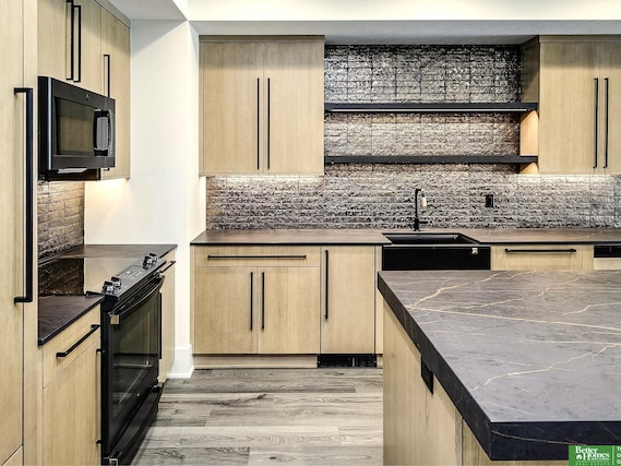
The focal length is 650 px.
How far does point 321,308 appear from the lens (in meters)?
4.20

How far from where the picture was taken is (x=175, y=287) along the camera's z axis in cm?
405

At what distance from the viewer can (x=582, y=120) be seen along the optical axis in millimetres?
4471

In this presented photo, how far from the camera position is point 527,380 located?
4.12ft

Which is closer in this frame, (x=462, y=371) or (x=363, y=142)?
(x=462, y=371)

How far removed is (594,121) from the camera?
446cm

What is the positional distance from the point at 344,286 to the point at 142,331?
5.11 feet

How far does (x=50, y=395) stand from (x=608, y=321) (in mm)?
1615

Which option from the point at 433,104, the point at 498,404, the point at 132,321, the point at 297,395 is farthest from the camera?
the point at 433,104

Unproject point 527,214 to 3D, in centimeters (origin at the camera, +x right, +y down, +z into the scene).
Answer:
(165, -14, 493)

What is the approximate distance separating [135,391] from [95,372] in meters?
0.55

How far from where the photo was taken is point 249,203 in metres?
4.80

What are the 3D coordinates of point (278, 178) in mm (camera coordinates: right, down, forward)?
(-236, -406, 4805)

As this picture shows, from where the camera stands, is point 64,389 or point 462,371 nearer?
point 462,371

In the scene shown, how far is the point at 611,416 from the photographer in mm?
1072

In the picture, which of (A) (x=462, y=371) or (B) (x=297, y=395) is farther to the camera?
(B) (x=297, y=395)

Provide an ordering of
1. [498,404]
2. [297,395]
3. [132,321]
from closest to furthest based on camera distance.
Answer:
[498,404]
[132,321]
[297,395]

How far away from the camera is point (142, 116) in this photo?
402 cm

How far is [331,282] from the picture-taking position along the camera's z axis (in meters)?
4.19

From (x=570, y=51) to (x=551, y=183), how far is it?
3.23 feet

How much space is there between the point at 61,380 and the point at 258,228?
2861 millimetres

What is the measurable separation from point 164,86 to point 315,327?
5.92 ft

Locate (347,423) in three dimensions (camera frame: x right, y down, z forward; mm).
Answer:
(191, 983, 3329)
